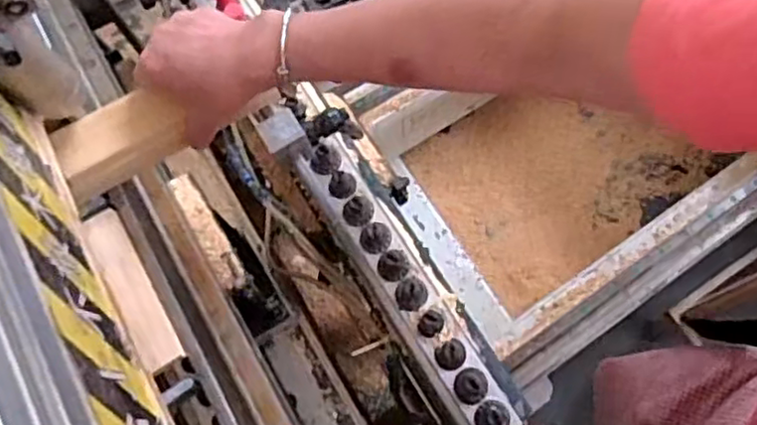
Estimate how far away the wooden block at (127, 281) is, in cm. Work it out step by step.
Edge pixels: (94, 214), (168, 367)
Physical size ≈ 12.4 cm
Size in pixels = √((168 − 94)² + (367 − 214)²) = 170 px
Focal length ≈ 650 px
Depth = focal length × physical size / size in pixels = 650 × 12.4 / 170 = 47.4 cm
